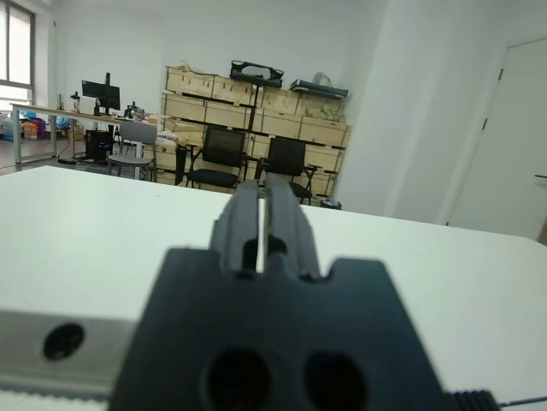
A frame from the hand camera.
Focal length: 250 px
camera proximity pixel 326,66 vs pixel 95,271 - pixel 95,271
measured depth of pixel 79,146 - 3.52 m
pixel 378,55 depth estimate - 2.55 m
